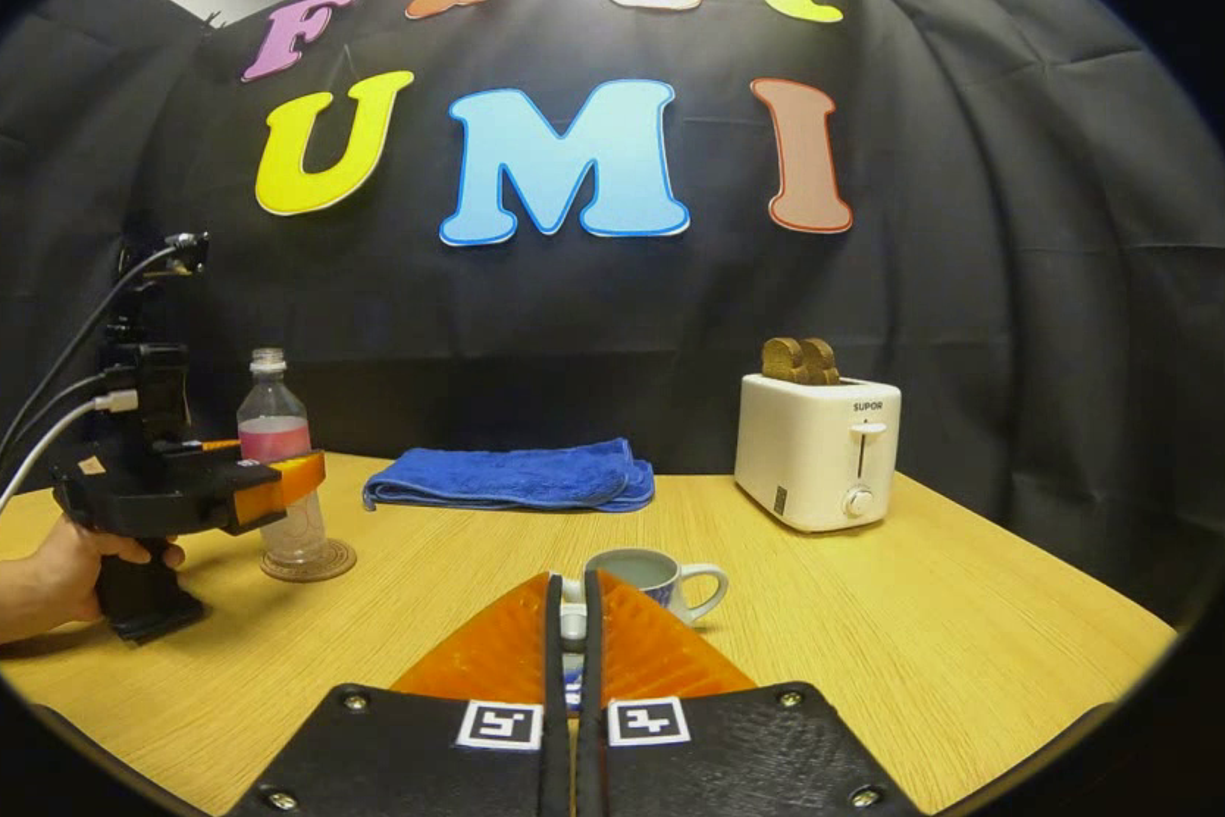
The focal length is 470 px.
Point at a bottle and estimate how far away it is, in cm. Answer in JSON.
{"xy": [279, 441], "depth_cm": 30.1}
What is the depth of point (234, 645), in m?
0.201
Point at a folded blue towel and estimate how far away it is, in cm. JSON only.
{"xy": [507, 476], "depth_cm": 55.7}
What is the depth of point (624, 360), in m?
0.636
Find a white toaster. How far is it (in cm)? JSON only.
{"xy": [818, 450], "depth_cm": 39.3}
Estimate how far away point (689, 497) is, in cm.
55.6
